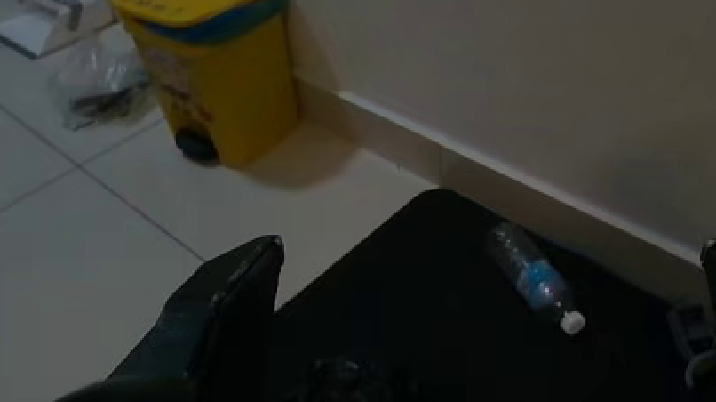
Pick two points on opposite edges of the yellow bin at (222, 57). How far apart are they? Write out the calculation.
Actual span ≈ 21.2 cm
Opposite edges: (154, 89), (288, 27)
Span in the image = sqrt((288 - 154)^2 + (89 - 27)^2) = 148 px
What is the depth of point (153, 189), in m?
1.011
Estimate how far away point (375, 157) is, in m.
1.048
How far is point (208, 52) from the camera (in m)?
0.922
